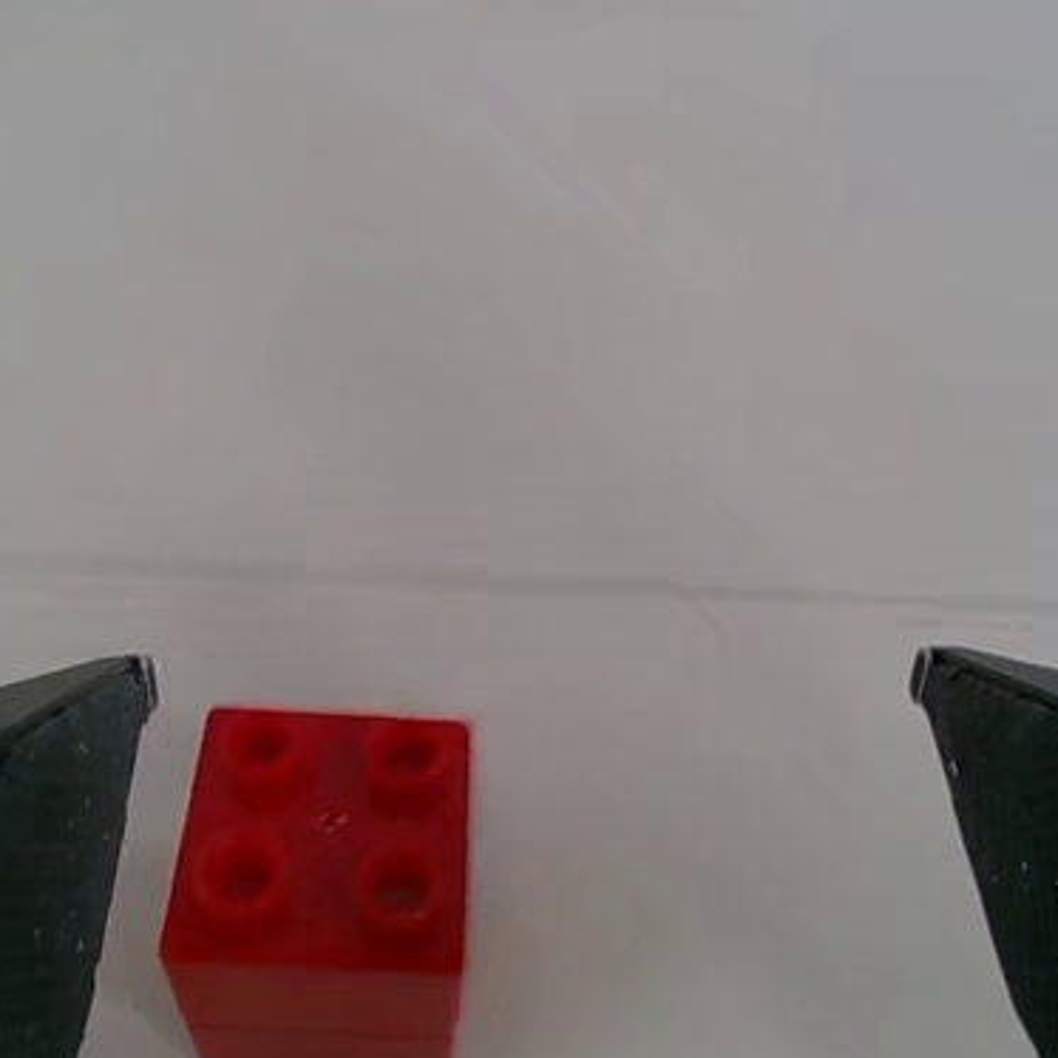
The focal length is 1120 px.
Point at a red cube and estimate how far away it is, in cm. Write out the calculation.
Pixel: (327, 892)
Edges: (171, 888), (468, 903)
Size in pixels = √((468 - 171)² + (903 - 888)²) = 297 px
Actual size ≈ 3.2 cm
Depth = focal length × actual size / size in pixels = 1120 × 3.2 / 297 = 12.1 cm
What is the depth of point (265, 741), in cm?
13.1
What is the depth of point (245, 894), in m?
0.120
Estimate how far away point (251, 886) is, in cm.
12.1
